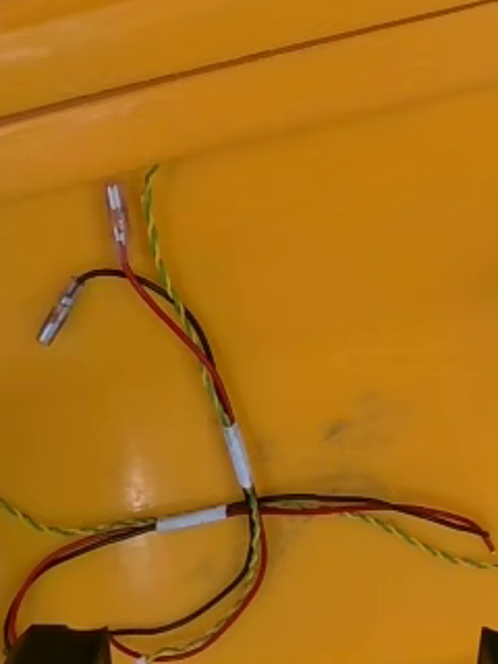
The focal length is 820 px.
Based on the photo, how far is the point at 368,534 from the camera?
0.926 feet

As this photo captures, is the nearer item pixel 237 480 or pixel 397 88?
pixel 397 88

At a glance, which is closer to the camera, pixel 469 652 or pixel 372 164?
pixel 372 164

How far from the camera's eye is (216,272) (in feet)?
0.781

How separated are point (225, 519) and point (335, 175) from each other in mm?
124

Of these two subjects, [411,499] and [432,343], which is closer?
[432,343]

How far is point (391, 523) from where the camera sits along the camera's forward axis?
0.280 metres

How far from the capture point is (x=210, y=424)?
0.863 feet

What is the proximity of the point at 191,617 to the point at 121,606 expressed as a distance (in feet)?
0.083

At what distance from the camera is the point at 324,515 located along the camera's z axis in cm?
27.8

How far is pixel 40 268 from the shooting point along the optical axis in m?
0.240

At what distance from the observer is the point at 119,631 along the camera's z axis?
307 mm

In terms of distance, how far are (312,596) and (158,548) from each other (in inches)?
2.24

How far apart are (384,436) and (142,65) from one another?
155 millimetres

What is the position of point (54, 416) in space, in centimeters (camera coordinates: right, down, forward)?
(-6.0, 2.6, 26.4)

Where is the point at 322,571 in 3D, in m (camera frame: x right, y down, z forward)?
(0.026, 0.082, 0.291)

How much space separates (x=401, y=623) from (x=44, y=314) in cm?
16.8

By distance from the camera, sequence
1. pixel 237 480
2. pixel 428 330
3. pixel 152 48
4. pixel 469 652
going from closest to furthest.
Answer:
1. pixel 152 48
2. pixel 428 330
3. pixel 237 480
4. pixel 469 652

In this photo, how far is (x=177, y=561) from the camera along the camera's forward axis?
29.1 cm

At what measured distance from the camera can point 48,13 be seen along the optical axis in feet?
0.515

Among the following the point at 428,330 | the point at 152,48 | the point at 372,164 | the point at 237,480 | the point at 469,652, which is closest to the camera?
the point at 152,48

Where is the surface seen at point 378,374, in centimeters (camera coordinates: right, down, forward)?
(4.0, 1.3, 25.2)

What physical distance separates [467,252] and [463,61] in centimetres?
9.4
